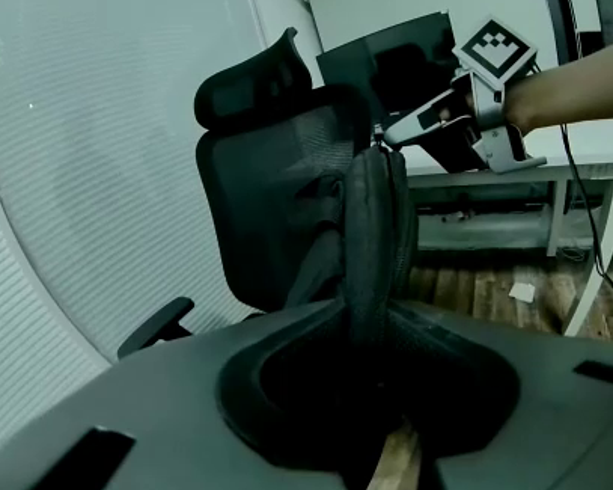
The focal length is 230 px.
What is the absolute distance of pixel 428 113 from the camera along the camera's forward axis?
7.67 inches

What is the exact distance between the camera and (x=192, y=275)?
0.896 meters

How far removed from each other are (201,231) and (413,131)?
87.7 centimetres

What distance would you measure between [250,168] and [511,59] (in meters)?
0.529

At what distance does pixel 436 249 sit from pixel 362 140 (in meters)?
1.298

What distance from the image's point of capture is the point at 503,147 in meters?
0.162

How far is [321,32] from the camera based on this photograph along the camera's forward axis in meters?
1.103

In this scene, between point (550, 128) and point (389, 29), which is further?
point (389, 29)

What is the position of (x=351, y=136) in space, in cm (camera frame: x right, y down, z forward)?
(7.8, -19.9, 38.1)

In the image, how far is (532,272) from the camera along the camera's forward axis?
873 millimetres

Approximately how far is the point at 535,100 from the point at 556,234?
1.302 m

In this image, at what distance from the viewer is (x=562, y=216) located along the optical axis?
28.56 inches

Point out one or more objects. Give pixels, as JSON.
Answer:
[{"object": "strap", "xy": [375, 238]}]

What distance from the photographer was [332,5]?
3.084 feet

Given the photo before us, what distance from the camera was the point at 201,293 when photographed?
92.7cm

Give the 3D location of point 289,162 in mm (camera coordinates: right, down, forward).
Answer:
(-40, -173, 468)

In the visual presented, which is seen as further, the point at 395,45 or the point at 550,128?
the point at 395,45

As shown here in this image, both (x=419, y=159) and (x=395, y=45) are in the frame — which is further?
(x=395, y=45)
